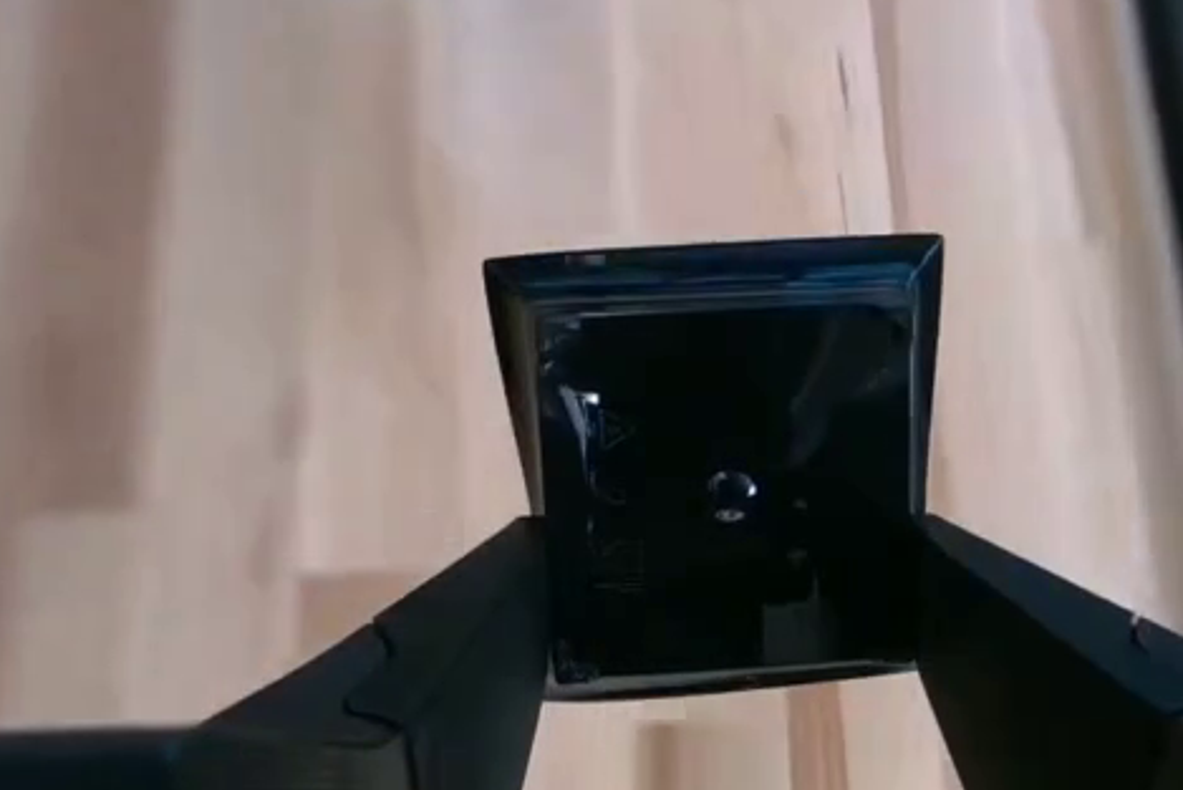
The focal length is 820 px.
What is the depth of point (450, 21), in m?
0.259
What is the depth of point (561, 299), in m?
0.094
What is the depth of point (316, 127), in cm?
24.9
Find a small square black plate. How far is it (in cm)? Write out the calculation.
Location: (715, 367)
Opposite edges: (711, 247), (737, 685)
Size in the image = √((737 − 711)² + (685 − 247)²) = 439 px
Real size ≈ 5.4 cm
Depth = focal length × real size / size in the image = 820 × 5.4 / 439 = 10.1 cm
